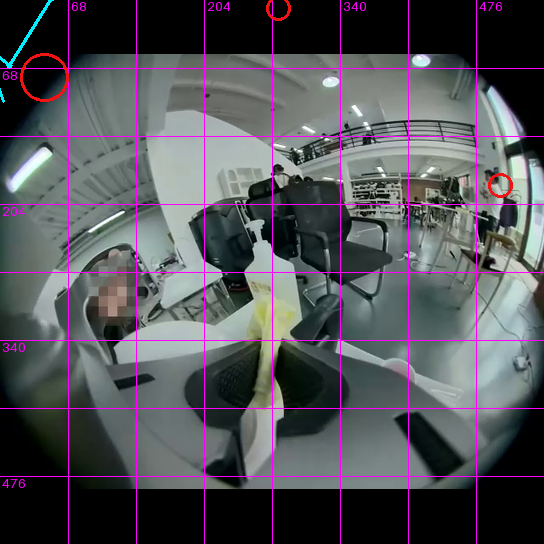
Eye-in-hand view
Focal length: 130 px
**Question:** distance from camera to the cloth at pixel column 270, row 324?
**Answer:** 91 millimeters.

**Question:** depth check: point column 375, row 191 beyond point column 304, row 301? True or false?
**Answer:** True.

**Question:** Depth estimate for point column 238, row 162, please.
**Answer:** 2204 millimeters.

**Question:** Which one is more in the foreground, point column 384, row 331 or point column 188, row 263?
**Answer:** Point column 384, row 331.

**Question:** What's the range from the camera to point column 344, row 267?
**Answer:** 663 millimeters.

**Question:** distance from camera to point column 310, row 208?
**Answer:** 862 millimeters.

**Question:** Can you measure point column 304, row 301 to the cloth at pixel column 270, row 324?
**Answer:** 1118 millimeters.

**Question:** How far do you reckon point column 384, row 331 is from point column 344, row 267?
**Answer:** 556 millimeters.

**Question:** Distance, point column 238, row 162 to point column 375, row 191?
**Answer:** 4929 millimeters.

